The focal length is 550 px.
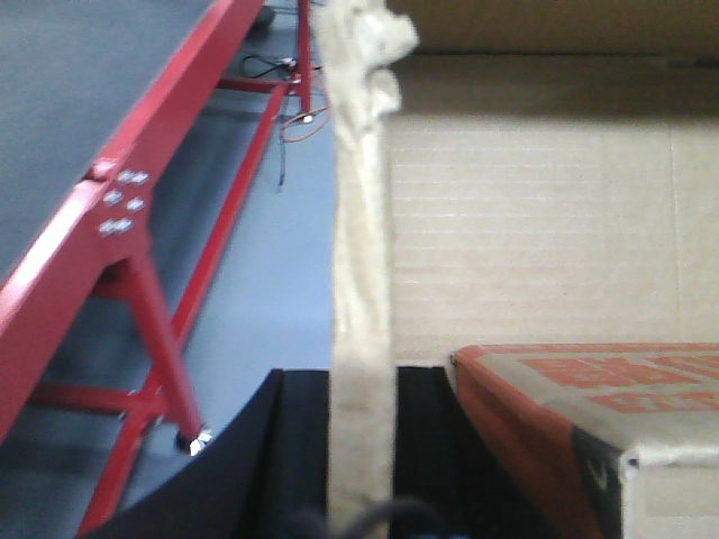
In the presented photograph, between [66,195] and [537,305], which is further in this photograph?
[66,195]

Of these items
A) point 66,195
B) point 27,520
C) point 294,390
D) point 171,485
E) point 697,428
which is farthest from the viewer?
point 27,520

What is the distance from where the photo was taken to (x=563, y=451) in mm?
137

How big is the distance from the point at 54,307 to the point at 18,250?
78 mm

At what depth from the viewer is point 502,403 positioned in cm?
16.0

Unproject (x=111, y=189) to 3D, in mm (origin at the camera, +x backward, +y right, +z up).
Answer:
(-724, -303, 72)

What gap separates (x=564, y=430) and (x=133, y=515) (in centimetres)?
10.8

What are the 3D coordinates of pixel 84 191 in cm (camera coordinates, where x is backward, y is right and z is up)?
(-69.9, -32.6, 6.6)

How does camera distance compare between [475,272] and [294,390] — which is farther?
[475,272]

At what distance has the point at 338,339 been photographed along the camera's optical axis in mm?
80

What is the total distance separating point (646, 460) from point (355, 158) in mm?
99

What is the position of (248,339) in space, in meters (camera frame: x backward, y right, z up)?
(-1.224, -0.214, -0.210)

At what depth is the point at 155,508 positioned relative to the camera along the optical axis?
6.8cm

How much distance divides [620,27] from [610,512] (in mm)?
219

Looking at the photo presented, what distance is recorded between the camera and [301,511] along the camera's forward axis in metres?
0.074

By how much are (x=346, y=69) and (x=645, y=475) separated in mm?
111

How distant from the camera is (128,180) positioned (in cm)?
75.7

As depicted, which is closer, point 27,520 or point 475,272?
point 475,272

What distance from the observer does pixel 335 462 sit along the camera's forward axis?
0.251ft

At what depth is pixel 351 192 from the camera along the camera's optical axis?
0.272 ft

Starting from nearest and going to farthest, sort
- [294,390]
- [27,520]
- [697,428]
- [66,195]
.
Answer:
[294,390], [697,428], [66,195], [27,520]

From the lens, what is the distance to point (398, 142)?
0.300 m
